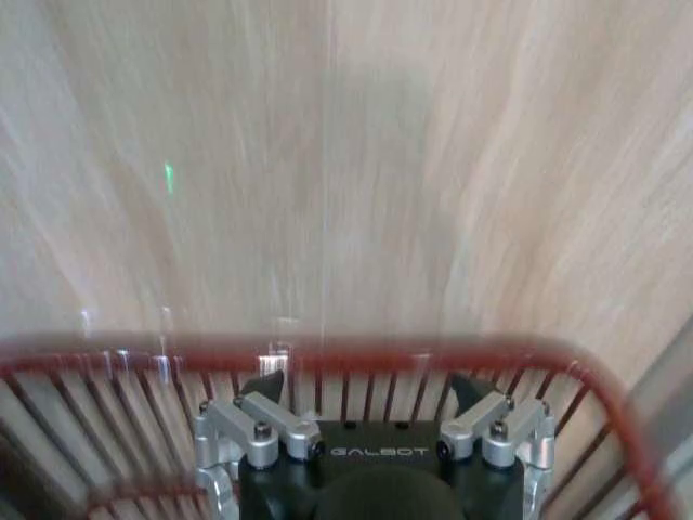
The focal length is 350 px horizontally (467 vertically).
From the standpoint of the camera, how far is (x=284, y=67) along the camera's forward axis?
15.7cm

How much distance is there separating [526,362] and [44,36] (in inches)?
10.74

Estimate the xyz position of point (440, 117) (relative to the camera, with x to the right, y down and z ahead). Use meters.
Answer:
(0.043, -0.055, 0.172)

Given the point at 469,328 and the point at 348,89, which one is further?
the point at 469,328

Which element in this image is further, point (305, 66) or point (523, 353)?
point (523, 353)

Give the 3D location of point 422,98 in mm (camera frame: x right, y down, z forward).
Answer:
(34, -60, 167)

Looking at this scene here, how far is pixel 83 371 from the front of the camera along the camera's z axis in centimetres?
20.4

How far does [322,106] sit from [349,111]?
13 mm

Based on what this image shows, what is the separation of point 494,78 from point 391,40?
51mm

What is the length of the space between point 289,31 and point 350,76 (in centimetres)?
3.0

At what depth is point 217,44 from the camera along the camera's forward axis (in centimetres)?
15.1

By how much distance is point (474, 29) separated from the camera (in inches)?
6.03

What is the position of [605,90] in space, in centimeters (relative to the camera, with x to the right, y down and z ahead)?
(12.2, -6.3, 16.8)

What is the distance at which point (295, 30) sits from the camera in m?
0.151

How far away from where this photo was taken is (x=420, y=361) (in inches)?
8.93

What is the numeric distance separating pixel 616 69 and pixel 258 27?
0.164 m

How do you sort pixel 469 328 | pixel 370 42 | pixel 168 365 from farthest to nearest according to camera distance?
pixel 469 328 > pixel 168 365 > pixel 370 42

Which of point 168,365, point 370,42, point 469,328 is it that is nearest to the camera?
point 370,42

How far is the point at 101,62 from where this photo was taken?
150 millimetres

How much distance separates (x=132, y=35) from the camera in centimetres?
14.7

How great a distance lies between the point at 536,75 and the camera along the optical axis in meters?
0.164

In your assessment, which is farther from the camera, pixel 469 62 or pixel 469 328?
pixel 469 328
